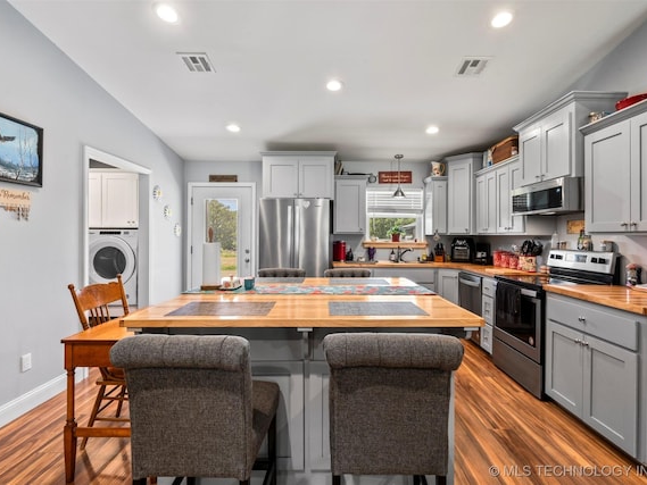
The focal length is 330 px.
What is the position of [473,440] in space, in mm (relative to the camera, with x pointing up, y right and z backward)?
(-1270, 965, -2095)

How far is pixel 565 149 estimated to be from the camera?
2.71 metres

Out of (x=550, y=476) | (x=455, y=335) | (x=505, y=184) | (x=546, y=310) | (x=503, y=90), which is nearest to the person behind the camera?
(x=455, y=335)

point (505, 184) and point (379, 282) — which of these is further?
point (505, 184)

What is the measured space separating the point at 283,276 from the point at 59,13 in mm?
2575

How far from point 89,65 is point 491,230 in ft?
14.9

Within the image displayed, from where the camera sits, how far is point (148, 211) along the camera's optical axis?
4344mm

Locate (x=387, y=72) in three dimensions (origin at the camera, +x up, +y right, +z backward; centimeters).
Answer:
(149, 56, -289)

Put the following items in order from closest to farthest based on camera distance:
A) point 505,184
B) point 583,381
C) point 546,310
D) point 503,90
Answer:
point 583,381, point 546,310, point 503,90, point 505,184

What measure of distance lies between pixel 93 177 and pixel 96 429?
3805 millimetres

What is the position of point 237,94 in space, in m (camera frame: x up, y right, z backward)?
(1.50, -0.87, -3.38)

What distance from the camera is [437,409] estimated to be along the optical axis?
1128 mm

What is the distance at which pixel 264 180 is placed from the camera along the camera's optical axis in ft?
15.5

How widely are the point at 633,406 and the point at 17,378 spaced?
395 centimetres

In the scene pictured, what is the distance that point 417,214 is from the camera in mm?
5358

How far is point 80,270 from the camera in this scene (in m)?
3.08

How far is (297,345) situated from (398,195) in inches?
141

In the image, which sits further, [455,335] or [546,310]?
[546,310]

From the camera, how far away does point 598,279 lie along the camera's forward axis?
2.65 metres

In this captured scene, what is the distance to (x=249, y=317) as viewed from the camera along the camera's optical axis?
4.72ft

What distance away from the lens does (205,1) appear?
2.17 m

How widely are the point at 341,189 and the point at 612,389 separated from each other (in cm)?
373
